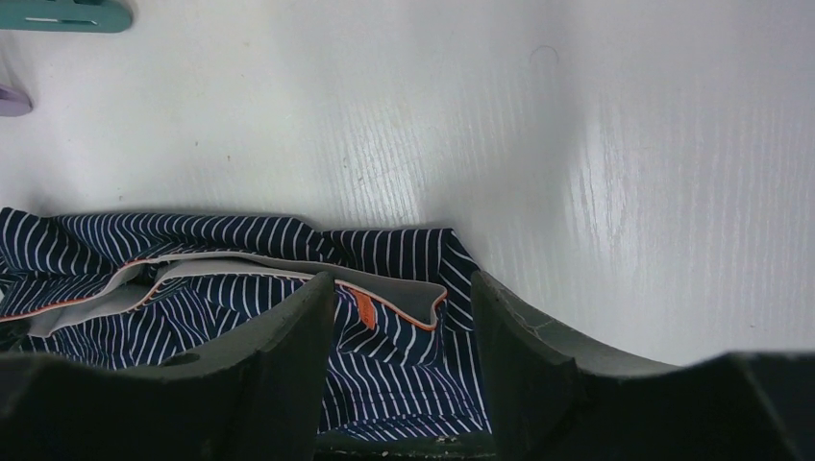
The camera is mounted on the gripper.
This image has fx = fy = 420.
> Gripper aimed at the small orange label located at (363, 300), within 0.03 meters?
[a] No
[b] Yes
a
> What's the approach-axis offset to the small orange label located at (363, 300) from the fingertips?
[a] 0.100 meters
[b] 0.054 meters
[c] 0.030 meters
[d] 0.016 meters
d
